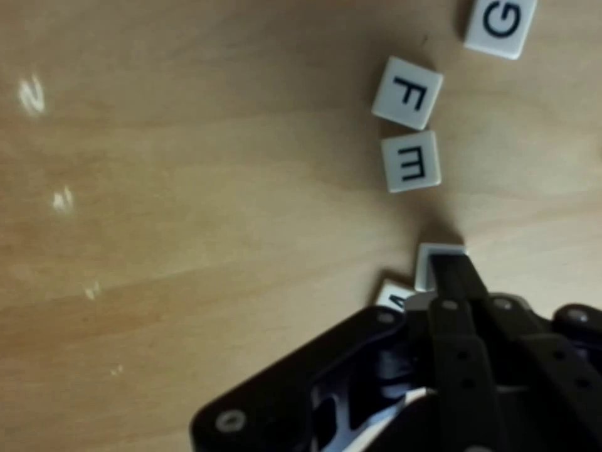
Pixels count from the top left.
the white tile near [409, 88] how wide
Use centimeters.
Answer: 1.8
